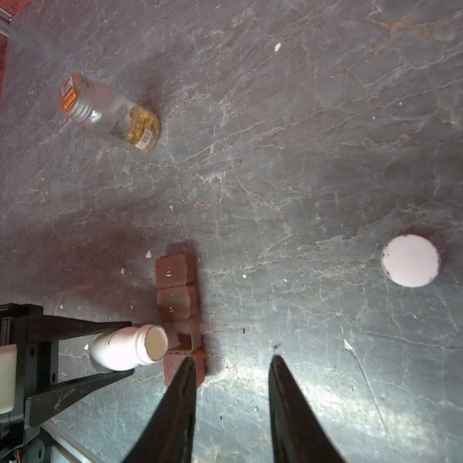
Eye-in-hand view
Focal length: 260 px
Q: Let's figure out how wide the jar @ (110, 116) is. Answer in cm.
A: about 4.6 centimeters
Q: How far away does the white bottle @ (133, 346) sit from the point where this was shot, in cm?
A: about 21.7 centimeters
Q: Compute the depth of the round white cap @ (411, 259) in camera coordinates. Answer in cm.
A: about 16.8 centimeters
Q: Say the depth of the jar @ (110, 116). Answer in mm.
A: about 261 millimeters
